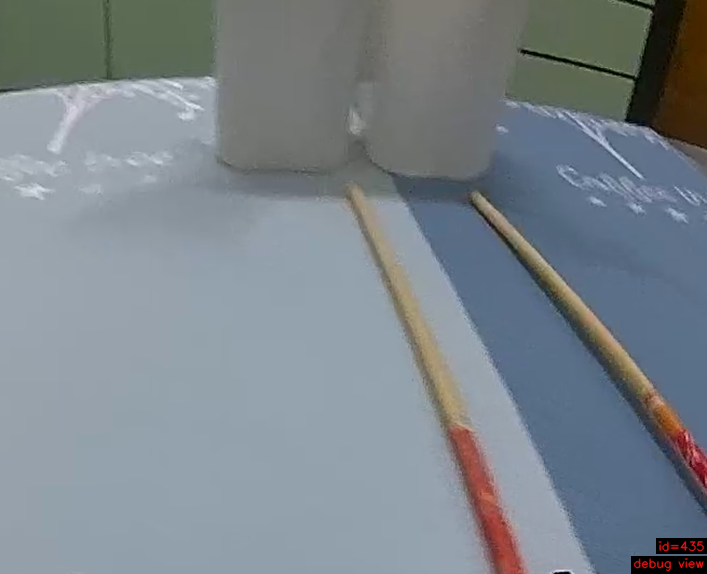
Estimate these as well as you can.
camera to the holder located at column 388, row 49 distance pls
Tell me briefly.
Roughly 303 millimeters from the viewpoint.

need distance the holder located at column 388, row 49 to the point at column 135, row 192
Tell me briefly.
135 millimeters

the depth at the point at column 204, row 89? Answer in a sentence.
It's roughly 420 millimeters from the lens.

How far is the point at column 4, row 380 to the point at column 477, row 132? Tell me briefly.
248 millimeters or so.

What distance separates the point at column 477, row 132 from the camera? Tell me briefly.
329 millimeters, roughly.

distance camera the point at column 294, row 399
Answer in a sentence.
That's 189 millimeters.

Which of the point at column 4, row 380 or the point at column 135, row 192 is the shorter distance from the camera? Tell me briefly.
The point at column 4, row 380, it seems.

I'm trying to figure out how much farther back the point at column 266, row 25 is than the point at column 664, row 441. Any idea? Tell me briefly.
Roughly 87 millimeters farther from the camera.

